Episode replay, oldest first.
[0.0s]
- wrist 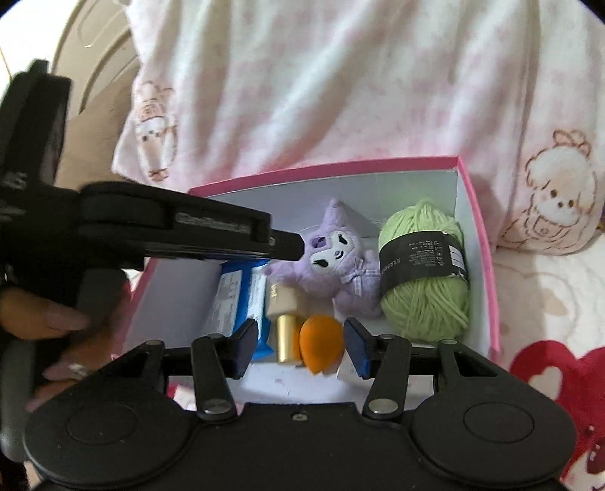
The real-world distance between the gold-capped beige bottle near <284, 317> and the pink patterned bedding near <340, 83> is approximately twenty-two centimetres.
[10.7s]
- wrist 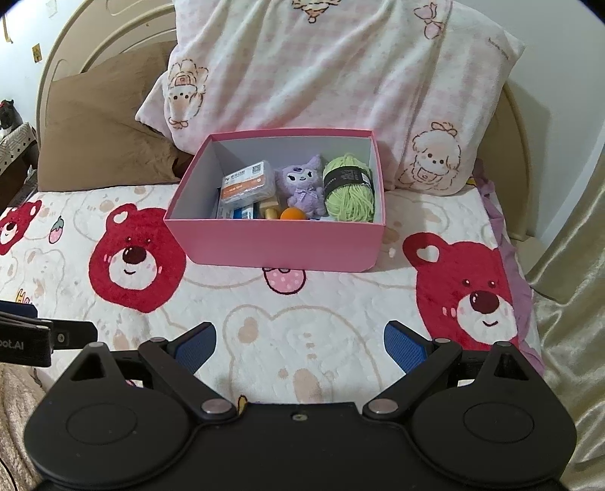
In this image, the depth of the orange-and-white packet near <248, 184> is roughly forty-two centimetres.
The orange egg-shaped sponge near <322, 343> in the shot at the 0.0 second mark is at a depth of twenty-three centimetres.
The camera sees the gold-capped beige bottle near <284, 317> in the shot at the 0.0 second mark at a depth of twenty-six centimetres.
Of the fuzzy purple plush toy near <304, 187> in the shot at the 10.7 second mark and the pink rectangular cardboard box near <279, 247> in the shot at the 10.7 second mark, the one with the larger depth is the fuzzy purple plush toy.
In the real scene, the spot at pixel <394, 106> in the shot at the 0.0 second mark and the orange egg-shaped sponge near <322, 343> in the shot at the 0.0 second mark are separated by twenty-two centimetres, point to point.
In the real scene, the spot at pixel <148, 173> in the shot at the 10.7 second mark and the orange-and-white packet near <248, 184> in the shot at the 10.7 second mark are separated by twenty-six centimetres, point to point.
